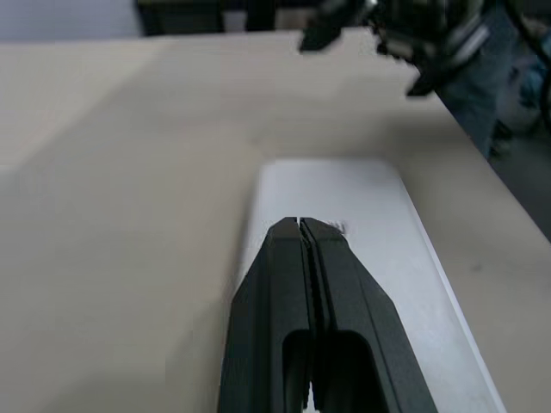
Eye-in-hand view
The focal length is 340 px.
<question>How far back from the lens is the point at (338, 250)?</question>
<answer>7.4 centimetres</answer>
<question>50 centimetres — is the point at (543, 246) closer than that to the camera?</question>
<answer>Yes</answer>
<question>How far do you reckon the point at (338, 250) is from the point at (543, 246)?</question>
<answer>20.8 centimetres</answer>
